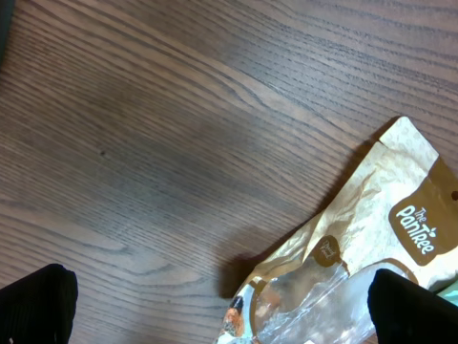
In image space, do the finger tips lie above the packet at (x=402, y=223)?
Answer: no
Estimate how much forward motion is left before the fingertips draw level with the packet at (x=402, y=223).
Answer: 118 millimetres
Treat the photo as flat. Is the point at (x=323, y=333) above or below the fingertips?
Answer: below
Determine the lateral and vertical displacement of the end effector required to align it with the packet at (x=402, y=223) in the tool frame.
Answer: right by 136 millimetres and down by 62 millimetres
